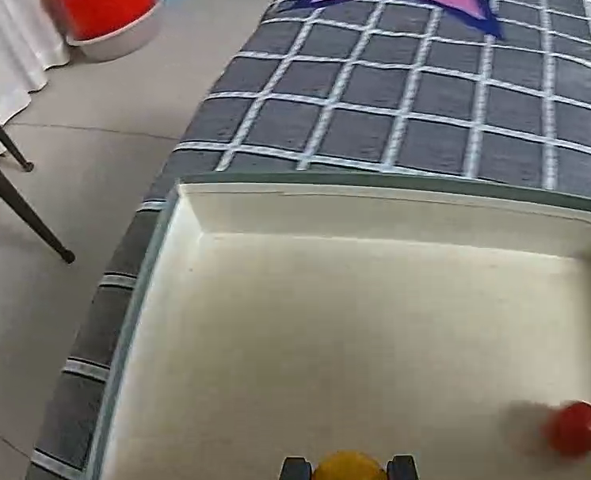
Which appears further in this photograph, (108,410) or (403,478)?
(108,410)

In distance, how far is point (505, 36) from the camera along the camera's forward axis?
0.958ft

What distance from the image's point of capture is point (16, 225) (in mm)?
1069

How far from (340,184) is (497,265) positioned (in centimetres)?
7.2

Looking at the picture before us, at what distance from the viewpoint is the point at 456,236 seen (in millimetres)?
193

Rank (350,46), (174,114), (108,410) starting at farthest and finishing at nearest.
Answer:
1. (174,114)
2. (350,46)
3. (108,410)

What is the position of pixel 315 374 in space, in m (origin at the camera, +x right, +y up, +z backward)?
(0.007, -0.048, -0.171)

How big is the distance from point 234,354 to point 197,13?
158.6 cm

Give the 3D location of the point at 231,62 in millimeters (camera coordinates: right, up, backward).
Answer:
(-43, 117, -303)

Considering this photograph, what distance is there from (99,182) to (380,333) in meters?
1.047

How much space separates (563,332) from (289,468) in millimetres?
124

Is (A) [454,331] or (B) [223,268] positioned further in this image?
(B) [223,268]

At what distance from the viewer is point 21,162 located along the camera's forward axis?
1166 mm

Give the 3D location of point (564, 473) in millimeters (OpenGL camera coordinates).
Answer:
(92, -77, -135)

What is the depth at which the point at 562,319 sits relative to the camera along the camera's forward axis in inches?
6.69

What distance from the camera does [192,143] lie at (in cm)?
26.0

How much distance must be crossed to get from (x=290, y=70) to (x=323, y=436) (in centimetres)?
21.5

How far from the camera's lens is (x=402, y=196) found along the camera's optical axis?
0.183 meters

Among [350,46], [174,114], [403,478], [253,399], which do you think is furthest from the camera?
[174,114]

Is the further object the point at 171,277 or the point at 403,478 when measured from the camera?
the point at 171,277

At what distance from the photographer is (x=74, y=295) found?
90.9 centimetres

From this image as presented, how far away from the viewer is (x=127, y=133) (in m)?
1.173

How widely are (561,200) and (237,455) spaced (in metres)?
0.154
